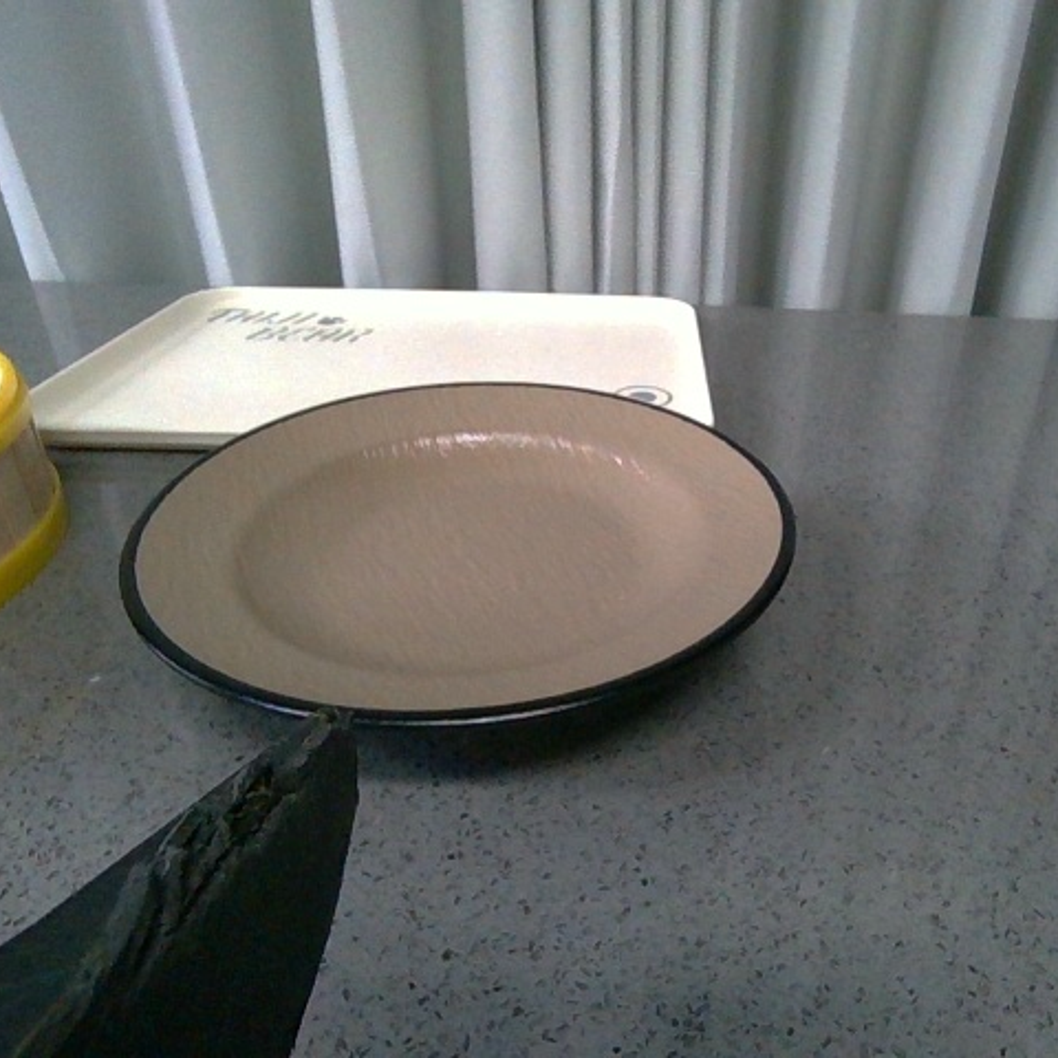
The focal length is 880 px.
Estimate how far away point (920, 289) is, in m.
0.717
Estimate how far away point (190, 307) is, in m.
0.646
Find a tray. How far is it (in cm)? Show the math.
Pixel: (228, 362)
Edges: (55, 375), (700, 344)
Span in the image = √((700 - 55)² + (375 - 344)²) = 646 px
True span ≈ 39.2 cm
Depth = focal length × true span / span in the image = 880 × 39.2 / 646 = 53.4 cm
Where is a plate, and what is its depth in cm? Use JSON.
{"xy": [472, 552], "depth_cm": 33.1}
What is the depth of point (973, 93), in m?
0.627
